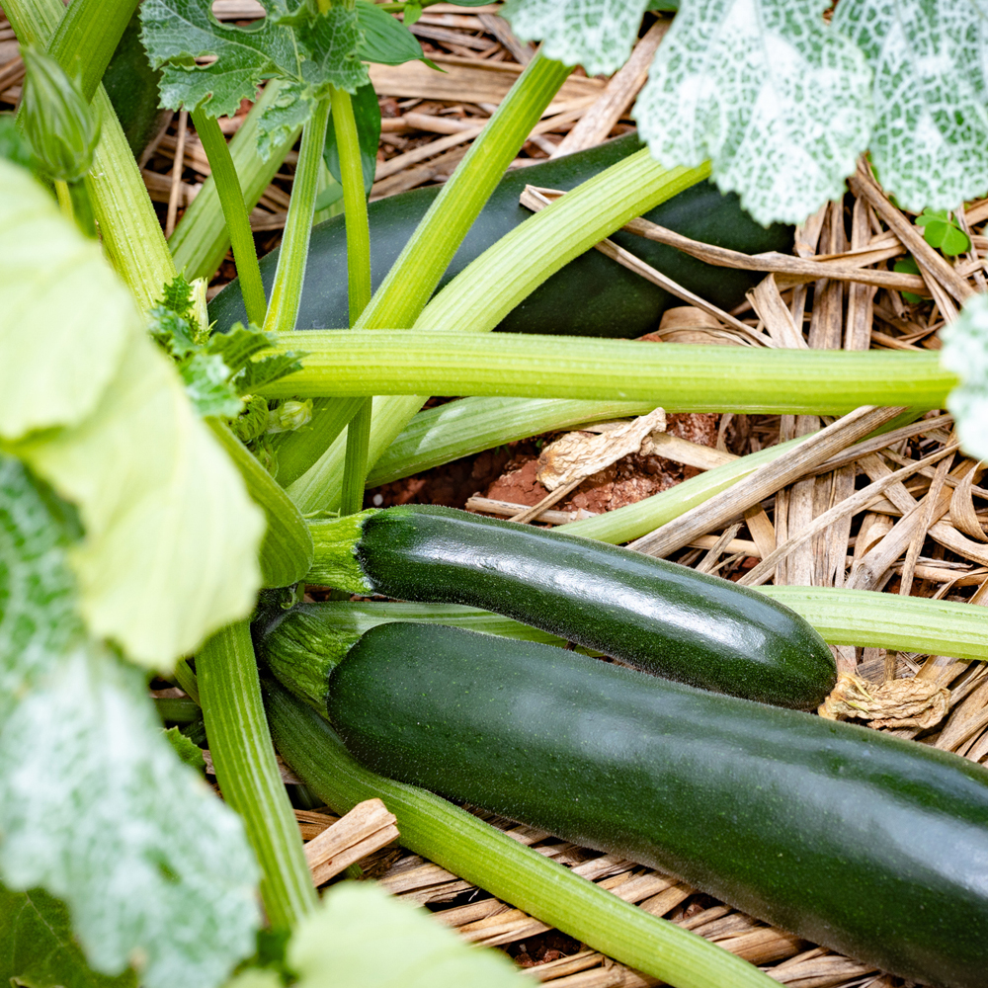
Which one is deeper in the image, the curled dried leaf at (886, 701) or the pale green stalk at (609, 373)? the curled dried leaf
Which one is deeper in the image, the dark green zucchini at (573, 285) or the spot at (934, 195)? the dark green zucchini at (573, 285)
Which one is deeper in the image, the spot at (851, 237) or the spot at (828, 178)? the spot at (851, 237)
If you stretched a string from the pale green stalk at (609, 373) straight to the curled dried leaf at (886, 701), how long would it be? 8.6 in
Please report the distance between the lens and the spot at (907, 181). 20.3 in
Estimate how far the spot at (851, 237) lies from the dark green zucchini at (573, 285) in the physical scene. 6.4 in
